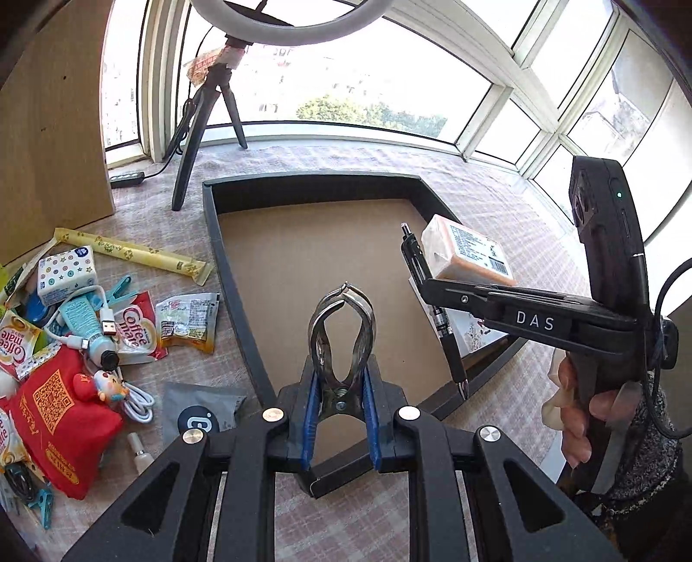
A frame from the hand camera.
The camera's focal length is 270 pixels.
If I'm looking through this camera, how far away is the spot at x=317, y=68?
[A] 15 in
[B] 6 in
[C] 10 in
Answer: [A] 15 in
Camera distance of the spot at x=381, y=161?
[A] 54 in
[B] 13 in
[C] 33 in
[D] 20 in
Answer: [D] 20 in
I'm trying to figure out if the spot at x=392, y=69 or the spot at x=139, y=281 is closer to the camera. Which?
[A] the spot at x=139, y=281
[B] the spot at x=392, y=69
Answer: [A] the spot at x=139, y=281
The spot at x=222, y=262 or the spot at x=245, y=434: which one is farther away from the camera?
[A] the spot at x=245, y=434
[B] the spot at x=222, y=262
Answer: [B] the spot at x=222, y=262
